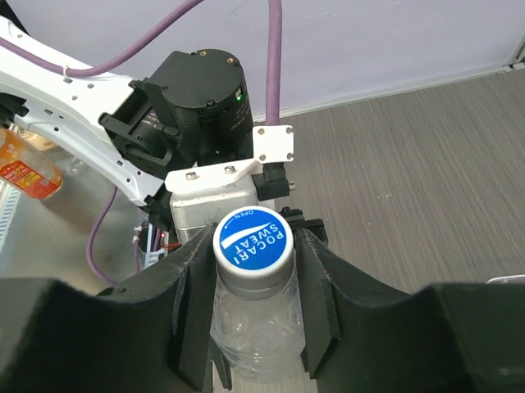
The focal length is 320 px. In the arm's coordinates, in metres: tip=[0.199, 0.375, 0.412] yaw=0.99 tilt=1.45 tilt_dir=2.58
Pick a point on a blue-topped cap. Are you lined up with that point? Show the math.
Blue-topped cap: at (254, 237)
Where the gripper would land if it went straight down: (257, 234)
Offset right in the image ≈ 0.004 m
Offset up in the image ≈ -0.013 m
Image right, in the arm's axes = (cos(yaw), sin(yaw)) = (cos(0.99), sin(0.99)) = (0.549, 0.836)
Image up, in the arm's axes = (-sin(yaw), cos(yaw)) = (-0.836, 0.549)
Move = offset right × image right + offset up × image up = 0.004 × (0.549, 0.836) + (-0.013) × (-0.836, 0.549) = (0.013, -0.004) m
Goal = tip + move = (0.199, 0.375) + (0.013, -0.004) = (0.212, 0.371) m
Distance to move = √(0.013² + (-0.004)²) = 0.014 m
Lined up (within 0.02 m)? 0.014 < 0.02, so yes
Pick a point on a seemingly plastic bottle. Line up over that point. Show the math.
Seemingly plastic bottle: at (257, 332)
Where the gripper would land if it went straight down: (257, 234)
Offset right in the image ≈ -0.002 m
Offset up in the image ≈ -0.039 m
Image right, in the arm's axes = (cos(yaw), sin(yaw)) = (cos(0.99), sin(0.99)) = (0.549, 0.836)
Image up, in the arm's axes = (-sin(yaw), cos(yaw)) = (-0.836, 0.549)
Move = offset right × image right + offset up × image up = -0.002 × (0.549, 0.836) + (-0.039) × (-0.836, 0.549) = (0.032, -0.023) m
Goal = tip + move = (0.199, 0.375) + (0.032, -0.023) = (0.231, 0.352) m
Distance to move = √(0.032² + (-0.023)²) = 0.039 m
Already lined up (within 0.02 m)? 0.039 ≥ 0.02, so no
